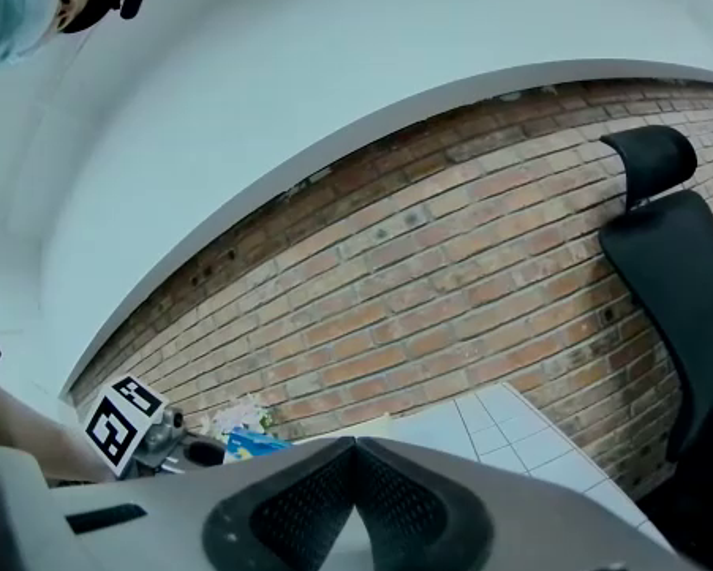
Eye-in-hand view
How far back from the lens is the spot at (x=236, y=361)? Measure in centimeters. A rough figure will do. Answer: I'd say 69 cm.
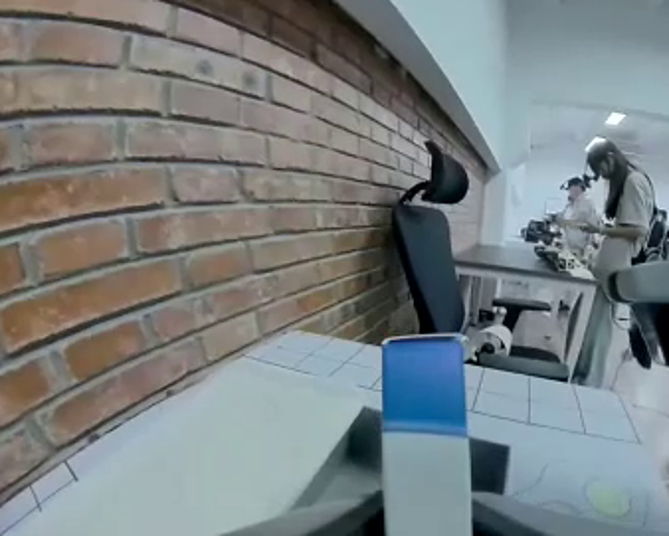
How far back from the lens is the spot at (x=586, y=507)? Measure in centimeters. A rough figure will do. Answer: I'd say 13 cm.
